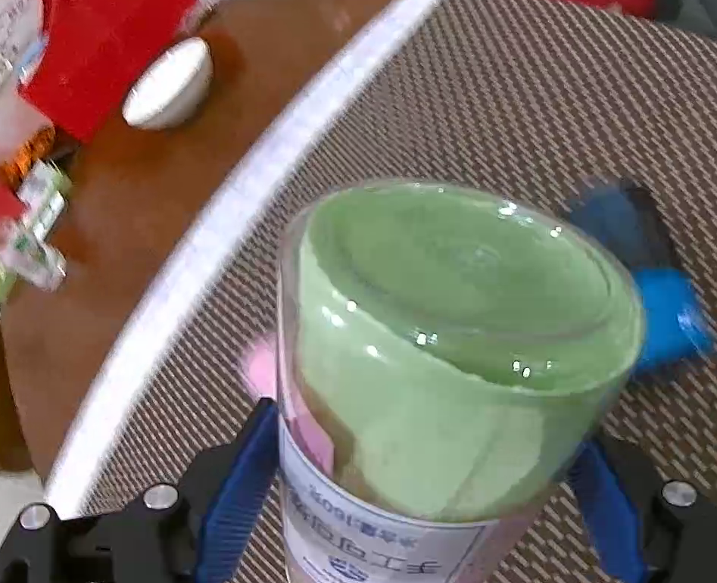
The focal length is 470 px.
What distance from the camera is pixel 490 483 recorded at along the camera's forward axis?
0.07 meters

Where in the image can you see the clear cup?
[440, 388]

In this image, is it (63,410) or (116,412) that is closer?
(116,412)

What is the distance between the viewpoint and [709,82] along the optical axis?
0.29m

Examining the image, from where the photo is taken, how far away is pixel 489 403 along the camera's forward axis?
6.6cm

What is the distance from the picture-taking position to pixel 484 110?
379 mm

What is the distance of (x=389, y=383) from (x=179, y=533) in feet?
0.16

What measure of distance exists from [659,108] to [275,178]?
1.210 ft

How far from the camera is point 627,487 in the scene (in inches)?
2.86

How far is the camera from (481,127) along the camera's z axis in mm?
373

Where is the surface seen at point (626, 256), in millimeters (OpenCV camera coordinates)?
(139, -18, 214)

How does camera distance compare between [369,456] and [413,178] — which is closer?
[369,456]

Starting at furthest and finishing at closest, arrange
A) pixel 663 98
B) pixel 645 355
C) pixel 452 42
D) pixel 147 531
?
pixel 452 42 > pixel 663 98 > pixel 645 355 > pixel 147 531

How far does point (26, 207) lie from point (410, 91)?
0.89m

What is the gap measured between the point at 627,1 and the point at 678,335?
59.6cm

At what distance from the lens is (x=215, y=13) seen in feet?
2.71

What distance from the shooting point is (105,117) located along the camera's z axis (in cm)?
85.1

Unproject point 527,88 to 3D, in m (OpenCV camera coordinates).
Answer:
(0.147, -0.182, 0.368)
